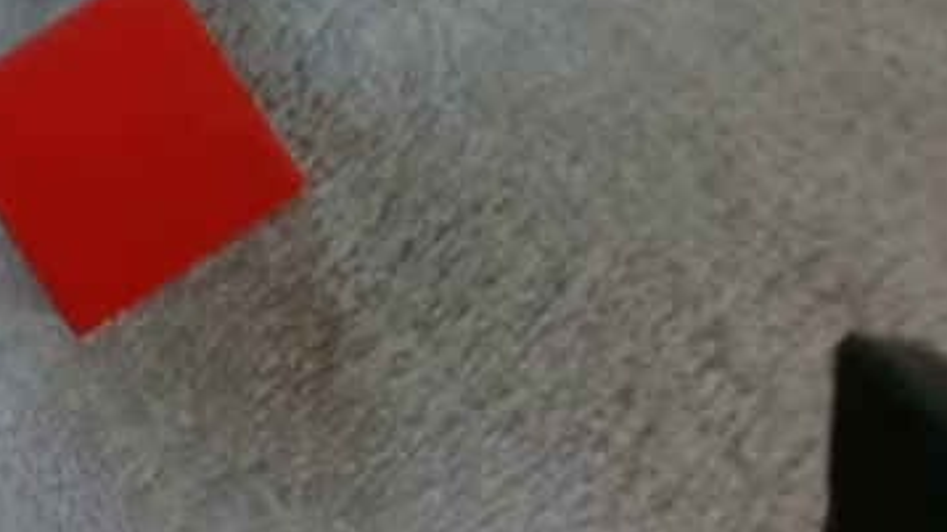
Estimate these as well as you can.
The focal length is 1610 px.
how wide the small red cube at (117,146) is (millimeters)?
39 millimeters

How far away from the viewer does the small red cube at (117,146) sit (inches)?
9.1 inches

